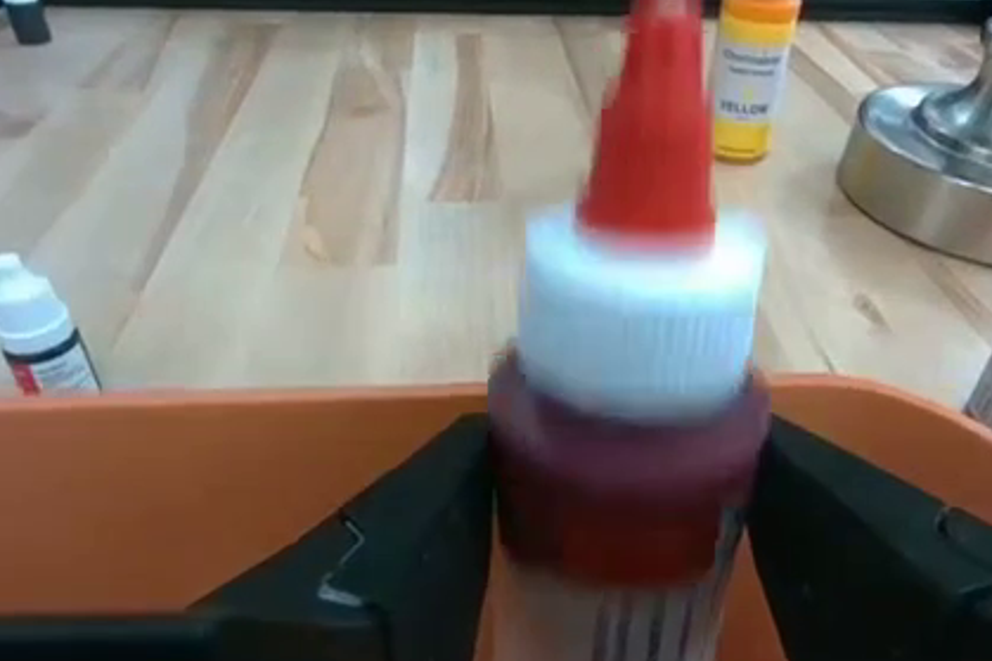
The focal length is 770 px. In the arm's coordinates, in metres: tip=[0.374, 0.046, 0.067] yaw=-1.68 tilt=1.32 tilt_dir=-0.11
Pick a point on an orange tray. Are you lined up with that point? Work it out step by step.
Orange tray: at (114, 505)
Going straight down, the gripper lands at: (634, 454)
Offset right in the picture: about -0.076 m
Offset up in the picture: about -0.001 m
Picture right, in the arm's axes = (cos(yaw), sin(yaw)) = (cos(-1.68), sin(-1.68)) = (-0.109, -0.994)
Picture up, in the arm's axes = (-sin(yaw), cos(yaw)) = (0.994, -0.109)
Move = offset right * picture right + offset up * picture up = -0.076 * (-0.109, -0.994) + (-0.001) * (0.994, -0.109) = (0.007, 0.076) m
Target = tip + move = (0.374, 0.046) + (0.007, 0.076) = (0.381, 0.122) m
Distance to move = sqrt(0.007^2 + 0.076^2) = 0.076 m
Lined up (within 0.02 m)? 0.076 >= 0.02, so no
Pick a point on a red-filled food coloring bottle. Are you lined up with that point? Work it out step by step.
Red-filled food coloring bottle: at (630, 413)
Going straight down, the gripper lands at: (634, 454)
Offset right in the picture: about -0.003 m
Offset up in the picture: about -0.016 m (measured parallel to the ground, though from here the point appears above the landing spot)
Picture right, in the arm's axes = (cos(yaw), sin(yaw)) = (cos(-1.68), sin(-1.68)) = (-0.109, -0.994)
Picture up, in the arm's axes = (-sin(yaw), cos(yaw)) = (0.994, -0.109)
Move = offset right * picture right + offset up * picture up = -0.003 * (-0.109, -0.994) + (-0.016) * (0.994, -0.109) = (-0.016, 0.005) m
Target = tip + move = (0.374, 0.046) + (-0.016, 0.005) = (0.358, 0.051) m
Distance to move = sqrt((-0.016)^2 + 0.005^2) = 0.017 m
Lined up (within 0.02 m)? 0.017 < 0.02, so yes
